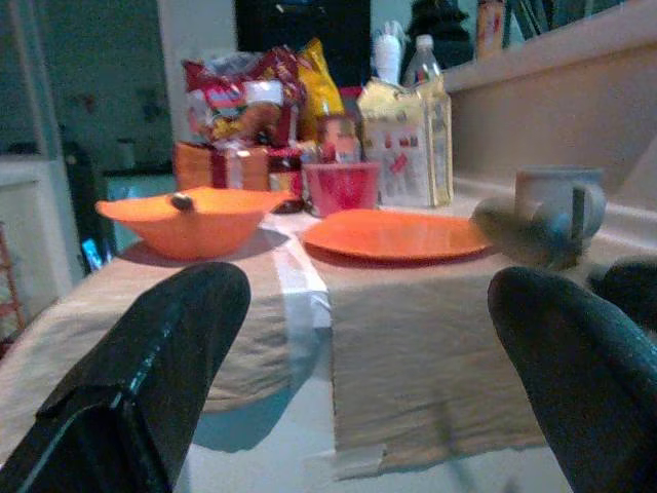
1. From where this photo was taken, how far away is point (392,444), in millimeters? No need to be exact. Leave out the unit.
404
2. From where this photo was taken, how far away is the grey cup at (558,200), in millimeters? No need to be exact. Leave out the unit.
406
3. From where this photo was taken, how far away is the table at (410,338), in millimeters? No need to be exact. Leave out the unit.
365
